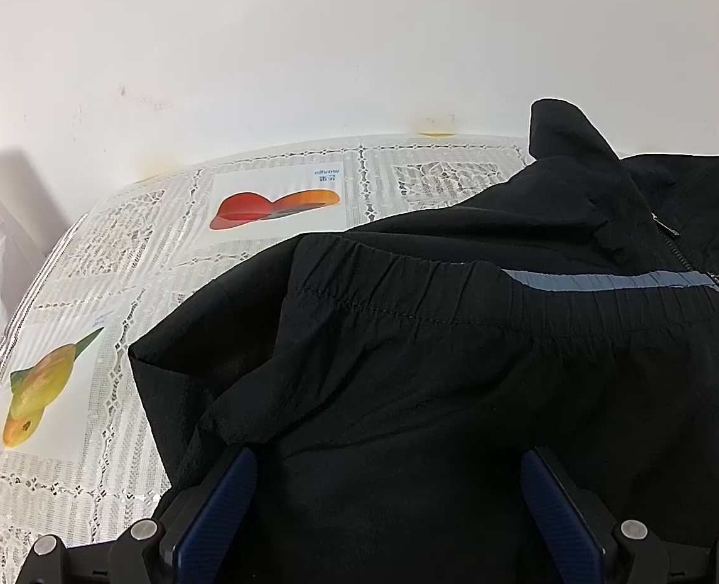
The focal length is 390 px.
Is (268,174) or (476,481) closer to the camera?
(476,481)

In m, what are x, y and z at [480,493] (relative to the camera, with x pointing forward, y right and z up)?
(0.094, 0.034, -0.056)

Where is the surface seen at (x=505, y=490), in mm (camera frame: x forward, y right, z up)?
(94, 42, -57)

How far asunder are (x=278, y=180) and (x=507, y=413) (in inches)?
8.64

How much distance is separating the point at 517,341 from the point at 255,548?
10.0 centimetres

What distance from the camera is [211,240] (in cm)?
21.4

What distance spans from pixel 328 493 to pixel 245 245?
14.8cm

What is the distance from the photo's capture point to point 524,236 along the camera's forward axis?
15.2 centimetres

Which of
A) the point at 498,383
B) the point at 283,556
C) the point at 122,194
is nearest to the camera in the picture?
the point at 283,556

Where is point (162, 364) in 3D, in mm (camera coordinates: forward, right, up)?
(107, -62, -21)

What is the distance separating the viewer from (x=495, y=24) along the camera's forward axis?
232 millimetres

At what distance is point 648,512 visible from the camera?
8.3cm

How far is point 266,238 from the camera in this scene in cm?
20.8

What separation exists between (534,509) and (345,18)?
307 millimetres

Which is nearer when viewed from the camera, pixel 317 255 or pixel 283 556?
pixel 283 556

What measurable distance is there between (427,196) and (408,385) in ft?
0.51

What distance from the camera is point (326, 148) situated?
291 millimetres

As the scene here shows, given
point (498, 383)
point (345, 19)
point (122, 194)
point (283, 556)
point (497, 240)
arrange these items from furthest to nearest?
point (122, 194), point (345, 19), point (497, 240), point (498, 383), point (283, 556)

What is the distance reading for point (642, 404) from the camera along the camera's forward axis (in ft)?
0.34

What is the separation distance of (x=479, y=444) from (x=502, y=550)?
0.03 meters

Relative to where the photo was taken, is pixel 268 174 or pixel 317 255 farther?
pixel 268 174

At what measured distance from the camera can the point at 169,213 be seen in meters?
0.25

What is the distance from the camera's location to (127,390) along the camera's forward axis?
0.14 metres
